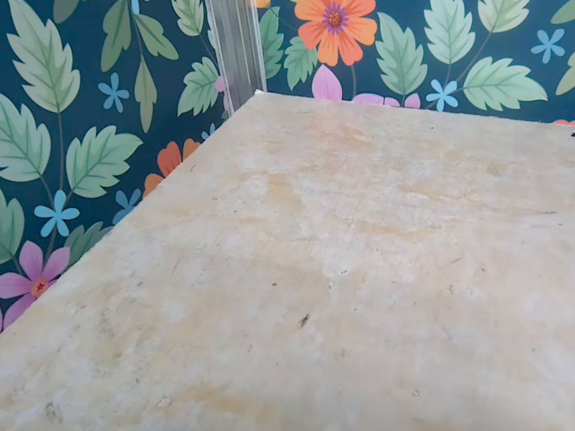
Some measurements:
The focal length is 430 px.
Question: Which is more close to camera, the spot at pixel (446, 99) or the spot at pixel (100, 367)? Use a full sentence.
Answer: Weighing the spot at pixel (446, 99) against the spot at pixel (100, 367) for camera distance, the nearer is the spot at pixel (100, 367).

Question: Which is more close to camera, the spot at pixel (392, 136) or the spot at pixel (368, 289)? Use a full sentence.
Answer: Weighing the spot at pixel (392, 136) against the spot at pixel (368, 289) for camera distance, the nearer is the spot at pixel (368, 289).

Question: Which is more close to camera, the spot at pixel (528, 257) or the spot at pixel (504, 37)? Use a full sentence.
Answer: Weighing the spot at pixel (528, 257) against the spot at pixel (504, 37) for camera distance, the nearer is the spot at pixel (528, 257).

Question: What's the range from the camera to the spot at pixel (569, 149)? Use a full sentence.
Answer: The z-distance from the camera to the spot at pixel (569, 149) is 36.0 cm.

